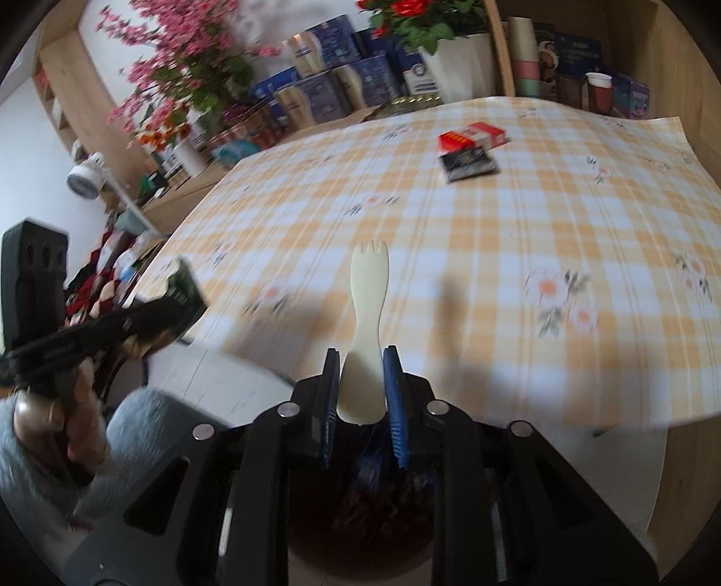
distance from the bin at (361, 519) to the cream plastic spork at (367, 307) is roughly 36.3 cm
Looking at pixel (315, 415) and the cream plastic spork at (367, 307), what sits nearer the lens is pixel (315, 415).
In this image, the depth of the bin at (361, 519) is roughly 30.4 cm.
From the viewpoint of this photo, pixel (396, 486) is 40.2 cm away.
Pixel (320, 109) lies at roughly 74.3 cm from the camera.
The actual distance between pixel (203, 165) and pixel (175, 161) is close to 45.4 cm.
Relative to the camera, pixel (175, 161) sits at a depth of 128.2 cm.
